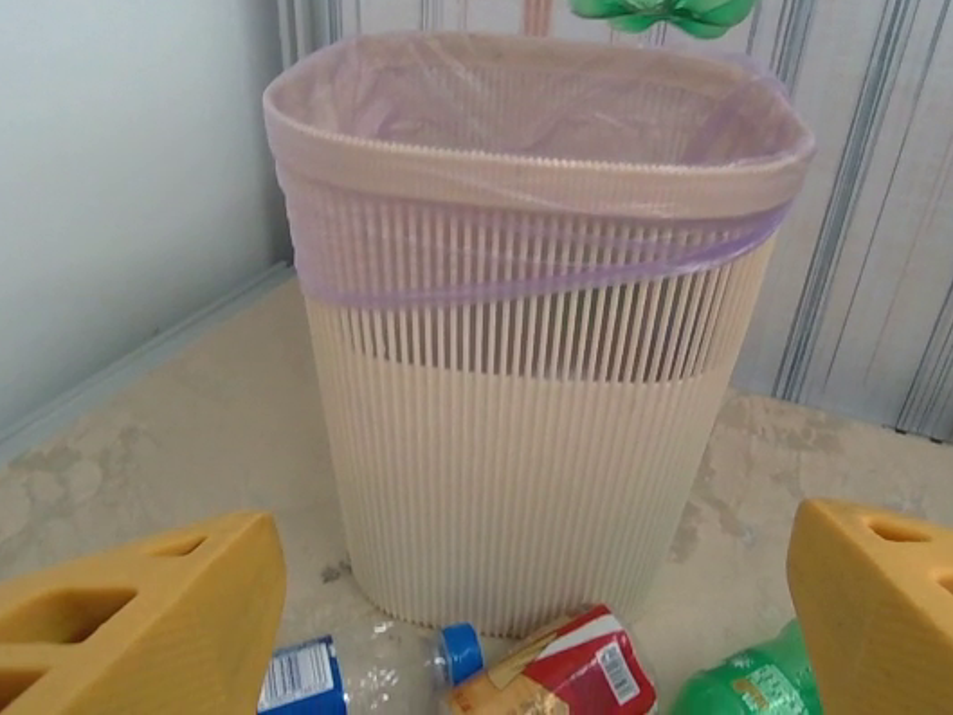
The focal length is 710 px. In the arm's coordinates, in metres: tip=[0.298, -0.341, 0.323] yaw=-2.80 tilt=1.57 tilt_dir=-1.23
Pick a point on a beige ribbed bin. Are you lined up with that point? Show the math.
Beige ribbed bin: at (532, 391)
Going straight down, the gripper lands: below the picture
Gap right in the picture ~ 0.007 m
Gap up in the picture ~ 0.187 m
Picture right, in the arm's axes = (cos(yaw), sin(yaw)) = (cos(-2.80), sin(-2.80)) = (-0.942, -0.335)
Picture up, in the arm's axes = (-sin(yaw), cos(yaw)) = (0.335, -0.942)
Move = gap right * picture right + gap up * picture up = 0.007 * (-0.942, -0.335) + 0.187 * (0.335, -0.942) = (0.056, -0.178) m
Target = tip + move = (0.298, -0.341) + (0.056, -0.178) = (0.354, -0.519) m
Length of the move = sqrt(0.056**2 + (-0.178)**2) = 0.187 m
Lined up (within 0.02 m)? 0.187 >= 0.02, so no
